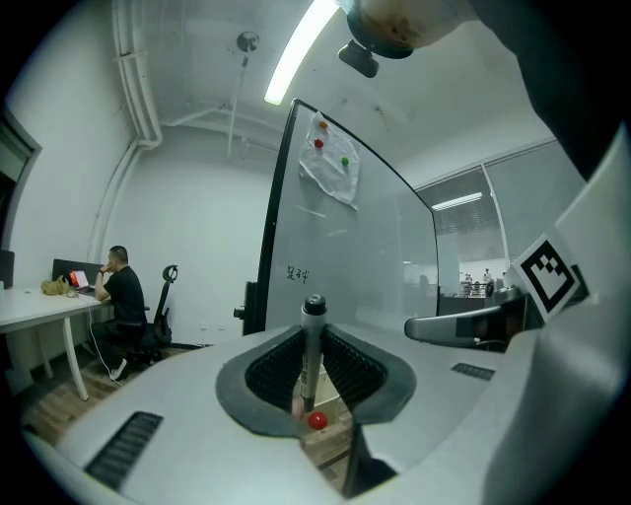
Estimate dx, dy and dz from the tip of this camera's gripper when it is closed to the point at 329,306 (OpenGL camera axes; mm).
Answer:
(29, -72, -225)

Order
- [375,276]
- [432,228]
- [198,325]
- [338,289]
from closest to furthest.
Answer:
1. [338,289]
2. [375,276]
3. [432,228]
4. [198,325]

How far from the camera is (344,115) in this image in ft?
6.33

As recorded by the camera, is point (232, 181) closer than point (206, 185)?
No

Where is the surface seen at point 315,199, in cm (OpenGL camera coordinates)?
(0.5, 12.8, -34.6)

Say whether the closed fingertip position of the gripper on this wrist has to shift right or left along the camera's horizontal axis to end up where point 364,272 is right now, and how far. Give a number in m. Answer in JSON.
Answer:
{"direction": "right", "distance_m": 0.138}

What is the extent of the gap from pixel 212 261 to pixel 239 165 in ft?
5.11

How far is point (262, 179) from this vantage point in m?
2.21

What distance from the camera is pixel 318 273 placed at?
32.8 centimetres

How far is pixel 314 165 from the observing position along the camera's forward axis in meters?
0.35

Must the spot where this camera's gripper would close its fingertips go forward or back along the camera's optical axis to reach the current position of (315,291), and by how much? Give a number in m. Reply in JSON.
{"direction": "forward", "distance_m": 0.208}

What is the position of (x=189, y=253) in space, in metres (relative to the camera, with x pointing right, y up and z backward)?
(-1.539, -0.016, -1.532)

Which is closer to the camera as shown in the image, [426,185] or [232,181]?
[426,185]

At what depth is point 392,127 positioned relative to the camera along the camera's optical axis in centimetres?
199.7

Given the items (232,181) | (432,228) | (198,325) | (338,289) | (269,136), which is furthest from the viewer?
(269,136)

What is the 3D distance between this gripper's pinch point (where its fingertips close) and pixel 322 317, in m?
0.02

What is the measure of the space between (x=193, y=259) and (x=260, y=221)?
1054 mm

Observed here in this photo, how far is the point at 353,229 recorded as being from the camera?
408 mm

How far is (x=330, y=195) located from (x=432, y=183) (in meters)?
2.15

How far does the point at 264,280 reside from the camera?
261 millimetres

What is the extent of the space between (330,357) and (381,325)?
447 mm

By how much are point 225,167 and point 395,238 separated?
2.50 meters

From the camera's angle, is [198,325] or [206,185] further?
[206,185]

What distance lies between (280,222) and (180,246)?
1972 mm

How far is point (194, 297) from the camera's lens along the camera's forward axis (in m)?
1.49

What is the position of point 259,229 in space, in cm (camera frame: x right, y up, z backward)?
(-79.0, 34.2, -208.4)

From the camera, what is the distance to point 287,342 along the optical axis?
0.275 ft
